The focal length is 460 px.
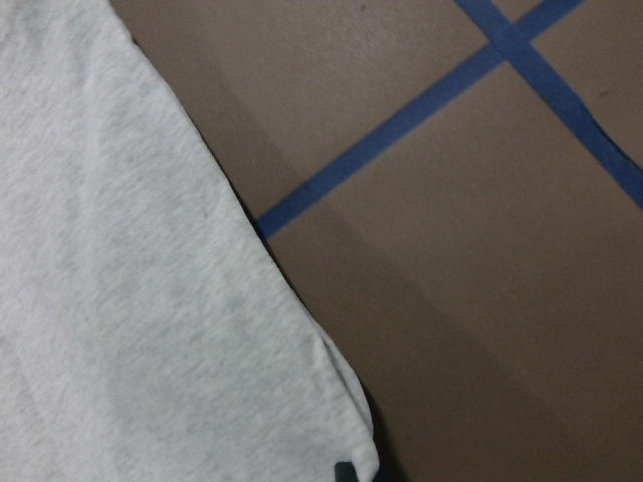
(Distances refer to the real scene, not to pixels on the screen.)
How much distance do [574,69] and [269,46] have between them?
0.12 metres

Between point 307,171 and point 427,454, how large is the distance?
11.9cm

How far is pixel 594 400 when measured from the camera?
0.520 feet

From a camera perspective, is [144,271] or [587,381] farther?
[144,271]

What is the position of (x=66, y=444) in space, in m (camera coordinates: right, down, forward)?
(-0.116, 0.093, 0.210)

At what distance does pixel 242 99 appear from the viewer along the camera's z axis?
0.21 m

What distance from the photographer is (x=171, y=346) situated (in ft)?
0.65

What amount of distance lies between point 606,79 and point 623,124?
0.70 inches

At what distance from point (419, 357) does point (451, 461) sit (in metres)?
0.04

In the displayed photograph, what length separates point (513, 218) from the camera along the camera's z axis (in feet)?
0.56

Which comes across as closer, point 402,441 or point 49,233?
point 402,441

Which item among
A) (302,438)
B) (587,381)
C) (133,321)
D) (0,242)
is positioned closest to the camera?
(587,381)

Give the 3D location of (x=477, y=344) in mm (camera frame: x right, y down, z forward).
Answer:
(57, 39, 170)

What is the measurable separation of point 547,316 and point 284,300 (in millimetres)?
98

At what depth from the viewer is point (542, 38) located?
0.18 metres

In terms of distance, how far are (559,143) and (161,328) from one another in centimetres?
17.6

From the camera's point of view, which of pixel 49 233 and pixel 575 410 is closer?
pixel 575 410

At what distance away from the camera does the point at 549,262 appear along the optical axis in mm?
167

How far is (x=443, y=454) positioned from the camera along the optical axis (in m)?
0.17

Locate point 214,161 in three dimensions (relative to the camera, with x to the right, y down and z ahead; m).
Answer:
(-0.048, -0.035, 0.206)

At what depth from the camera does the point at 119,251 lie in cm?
20.9

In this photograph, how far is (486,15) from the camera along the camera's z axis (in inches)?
7.18

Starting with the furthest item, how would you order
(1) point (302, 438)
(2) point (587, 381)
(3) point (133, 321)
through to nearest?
(3) point (133, 321), (1) point (302, 438), (2) point (587, 381)
